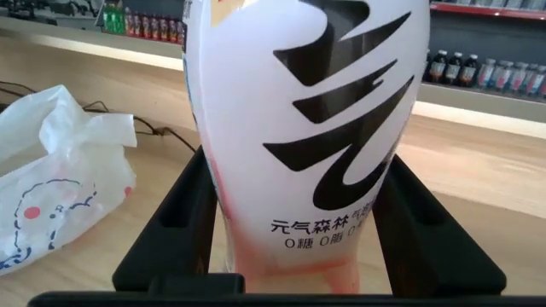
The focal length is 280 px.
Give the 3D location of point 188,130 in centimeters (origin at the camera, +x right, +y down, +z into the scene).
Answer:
(-17.2, -4.6, 57.0)

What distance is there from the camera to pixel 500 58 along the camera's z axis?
5.236 ft

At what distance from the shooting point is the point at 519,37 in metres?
1.520

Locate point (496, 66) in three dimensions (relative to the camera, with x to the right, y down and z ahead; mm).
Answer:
(1185, -462, 1455)

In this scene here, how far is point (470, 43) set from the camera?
63.60 inches

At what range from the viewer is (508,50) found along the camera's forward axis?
156.7 centimetres

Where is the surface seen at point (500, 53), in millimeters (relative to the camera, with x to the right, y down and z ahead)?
(1308, -576, 1583)

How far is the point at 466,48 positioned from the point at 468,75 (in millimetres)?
258

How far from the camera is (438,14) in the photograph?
160.5cm

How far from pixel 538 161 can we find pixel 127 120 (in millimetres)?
549

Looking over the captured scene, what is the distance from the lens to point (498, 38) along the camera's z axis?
1.558 meters

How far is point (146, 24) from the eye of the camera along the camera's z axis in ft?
6.305

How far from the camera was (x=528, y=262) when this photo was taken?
293 millimetres

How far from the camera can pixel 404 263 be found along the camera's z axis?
83mm
